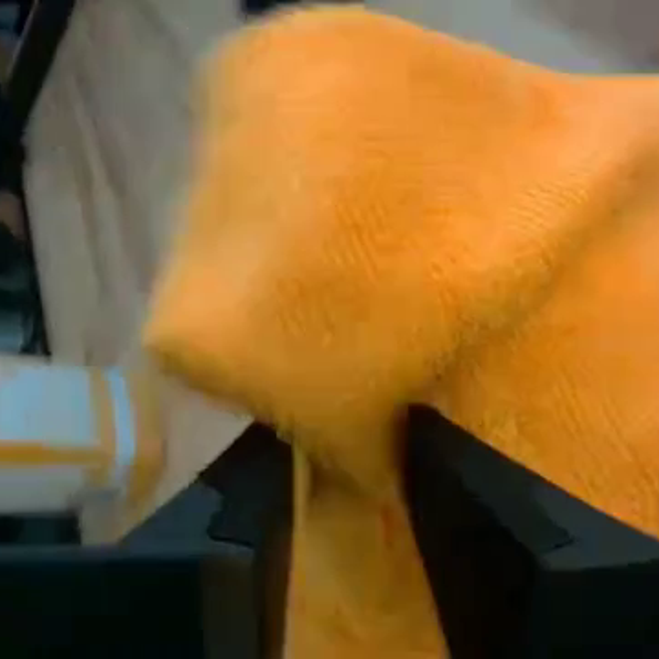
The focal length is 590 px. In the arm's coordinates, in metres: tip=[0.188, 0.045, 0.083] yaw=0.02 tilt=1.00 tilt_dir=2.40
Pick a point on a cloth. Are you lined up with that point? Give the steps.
Cloth: at (350, 456)
Going straight down, the gripper lands at: (364, 430)
Error right in the image ≈ 0.008 m, ignoring height (the point only appears left of the landing spot because of the viewpoint)
Error up in the image ≈ -0.005 m
Image right, in the arm's axes = (cos(yaw), sin(yaw)) = (cos(0.02), sin(0.02)) = (1.000, 0.020)
Image up, in the arm's axes = (-sin(yaw), cos(yaw)) = (-0.020, 1.000)
Move = error right × image right + error up × image up = 0.008 × (1.000, 0.020) + (-0.005) × (-0.020, 1.000) = (0.008, -0.005) m
Target = tip + move = (0.188, 0.045) + (0.008, -0.005) = (0.196, 0.040) m
Length of the move = √(0.008² + (-0.005)²) = 0.009 m
Lined up (within 0.02 m)? 0.009 < 0.02, so yes
